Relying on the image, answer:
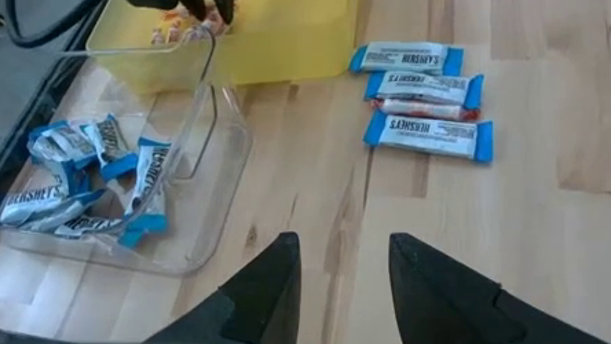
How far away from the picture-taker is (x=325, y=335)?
0.961 ft

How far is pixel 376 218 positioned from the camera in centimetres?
32.7

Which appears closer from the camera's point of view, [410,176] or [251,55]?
[410,176]

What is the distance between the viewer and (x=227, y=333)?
0.060 m

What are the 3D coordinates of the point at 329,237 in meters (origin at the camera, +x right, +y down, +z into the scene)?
(0.018, 0.048, 0.329)

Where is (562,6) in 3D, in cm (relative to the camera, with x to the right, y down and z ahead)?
(22.3, -14.4, 38.5)

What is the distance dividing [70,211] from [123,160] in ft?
0.198

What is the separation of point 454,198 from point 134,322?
254 millimetres

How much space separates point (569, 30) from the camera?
0.369 metres

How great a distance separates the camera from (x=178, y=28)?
0.497 meters

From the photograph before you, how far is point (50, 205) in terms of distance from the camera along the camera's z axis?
1.289 feet

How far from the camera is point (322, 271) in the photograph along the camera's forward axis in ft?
1.037

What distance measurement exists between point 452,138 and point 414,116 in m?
0.038

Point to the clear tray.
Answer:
[40,202]

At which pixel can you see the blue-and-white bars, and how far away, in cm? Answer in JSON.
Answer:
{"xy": [427, 131], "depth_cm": 34.2}

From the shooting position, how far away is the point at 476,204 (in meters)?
0.313

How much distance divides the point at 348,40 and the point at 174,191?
0.203 m

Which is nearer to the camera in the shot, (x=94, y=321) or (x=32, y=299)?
(x=94, y=321)

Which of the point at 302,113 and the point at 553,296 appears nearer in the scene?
the point at 553,296
